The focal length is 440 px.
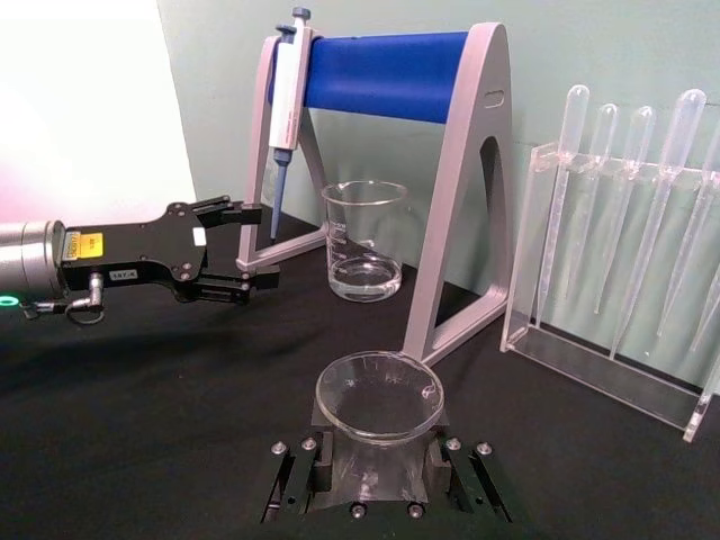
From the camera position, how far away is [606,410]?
1.129 feet

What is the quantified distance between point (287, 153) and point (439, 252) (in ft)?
0.687

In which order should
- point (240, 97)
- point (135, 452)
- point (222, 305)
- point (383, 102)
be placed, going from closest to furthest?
point (135, 452) → point (383, 102) → point (222, 305) → point (240, 97)

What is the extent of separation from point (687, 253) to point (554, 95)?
170 millimetres

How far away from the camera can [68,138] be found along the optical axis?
34.66 inches

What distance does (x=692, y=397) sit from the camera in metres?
0.348

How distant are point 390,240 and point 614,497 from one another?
297mm

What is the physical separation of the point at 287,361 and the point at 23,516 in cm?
20.9

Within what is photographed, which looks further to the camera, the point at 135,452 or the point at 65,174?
the point at 65,174

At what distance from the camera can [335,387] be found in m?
0.161

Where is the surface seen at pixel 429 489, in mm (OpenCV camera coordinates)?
(23, 71, 142)

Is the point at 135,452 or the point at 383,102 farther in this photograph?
the point at 383,102

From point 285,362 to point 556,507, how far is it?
24.2cm

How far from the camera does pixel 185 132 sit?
1000 millimetres

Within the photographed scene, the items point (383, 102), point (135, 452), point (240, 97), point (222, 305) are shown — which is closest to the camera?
point (135, 452)

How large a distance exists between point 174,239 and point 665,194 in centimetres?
37.7

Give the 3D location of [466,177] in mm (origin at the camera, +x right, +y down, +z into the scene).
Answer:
(85, -73, 347)

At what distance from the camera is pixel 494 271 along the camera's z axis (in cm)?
46.5

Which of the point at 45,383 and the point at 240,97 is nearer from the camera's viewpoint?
the point at 45,383

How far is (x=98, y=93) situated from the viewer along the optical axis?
0.884 metres

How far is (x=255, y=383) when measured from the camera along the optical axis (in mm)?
386

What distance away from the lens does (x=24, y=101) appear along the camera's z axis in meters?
0.818

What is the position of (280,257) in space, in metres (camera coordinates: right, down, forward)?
(-0.104, -0.018, 0.601)
